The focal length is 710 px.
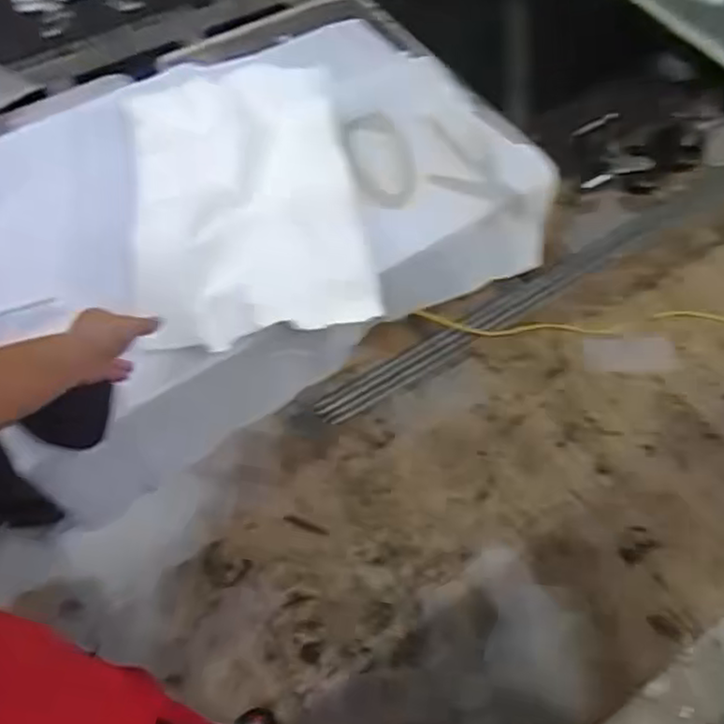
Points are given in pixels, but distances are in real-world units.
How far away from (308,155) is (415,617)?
960 mm

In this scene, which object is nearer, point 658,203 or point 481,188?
point 481,188

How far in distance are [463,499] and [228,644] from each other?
23.18 inches

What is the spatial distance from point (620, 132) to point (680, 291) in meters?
0.602

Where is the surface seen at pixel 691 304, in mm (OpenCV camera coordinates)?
(902, -157, 1951)

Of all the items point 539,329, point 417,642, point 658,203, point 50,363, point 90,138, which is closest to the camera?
point 50,363

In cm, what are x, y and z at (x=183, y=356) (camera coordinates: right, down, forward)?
(-21.7, -0.6, 86.9)

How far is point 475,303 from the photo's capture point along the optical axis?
73.75 inches

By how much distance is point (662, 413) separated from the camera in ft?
5.805

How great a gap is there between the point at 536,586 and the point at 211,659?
0.678 metres

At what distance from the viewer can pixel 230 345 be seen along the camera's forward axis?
873 mm

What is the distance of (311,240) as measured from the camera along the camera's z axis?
36.19 inches

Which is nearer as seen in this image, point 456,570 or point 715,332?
point 456,570

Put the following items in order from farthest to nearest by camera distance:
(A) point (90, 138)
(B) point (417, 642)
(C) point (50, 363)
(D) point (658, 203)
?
(D) point (658, 203) → (B) point (417, 642) → (A) point (90, 138) → (C) point (50, 363)

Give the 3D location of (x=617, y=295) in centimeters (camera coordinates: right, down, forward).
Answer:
(69.7, -18.2, 194.2)

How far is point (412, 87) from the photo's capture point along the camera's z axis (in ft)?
3.784

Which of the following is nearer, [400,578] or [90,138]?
[90,138]

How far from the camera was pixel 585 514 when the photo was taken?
1.623 metres

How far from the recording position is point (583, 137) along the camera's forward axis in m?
2.272

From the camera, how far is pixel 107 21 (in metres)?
1.150

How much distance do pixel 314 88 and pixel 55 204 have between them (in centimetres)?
39.6

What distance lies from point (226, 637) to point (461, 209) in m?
0.963

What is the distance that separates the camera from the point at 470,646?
1436 mm
